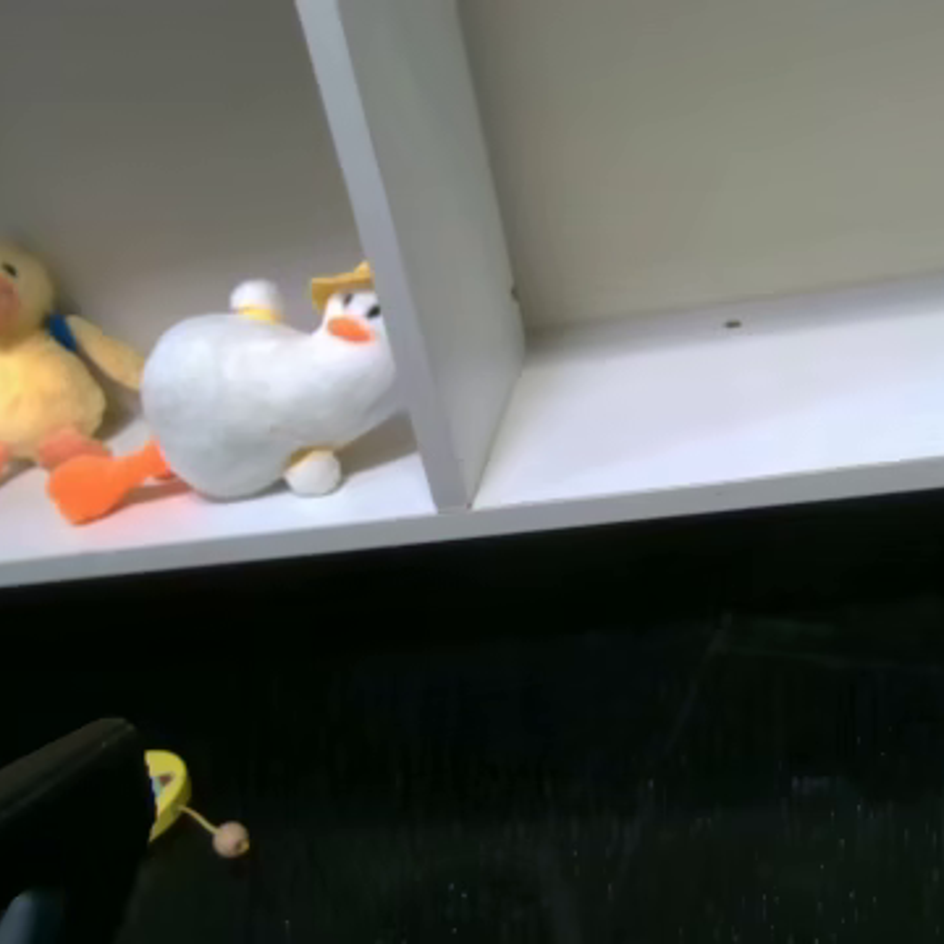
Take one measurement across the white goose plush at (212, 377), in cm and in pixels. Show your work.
Physical size ≈ 7.5 cm
Edge pixels: (202, 314), (233, 495)
Apparent size = √((233 - 202)² + (495 - 314)²) = 184 px
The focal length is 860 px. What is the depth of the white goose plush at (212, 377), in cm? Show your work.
Distance from the camera = focal length × physical size / apparent size = 860 × 7.5 / 184 = 35.1 cm
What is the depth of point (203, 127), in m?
0.439
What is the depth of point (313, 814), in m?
0.323
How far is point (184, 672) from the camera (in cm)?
41.7
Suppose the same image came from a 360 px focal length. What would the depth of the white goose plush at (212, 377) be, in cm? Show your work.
Distance from the camera = focal length × physical size / apparent size = 360 × 7.5 / 184 = 14.7 cm
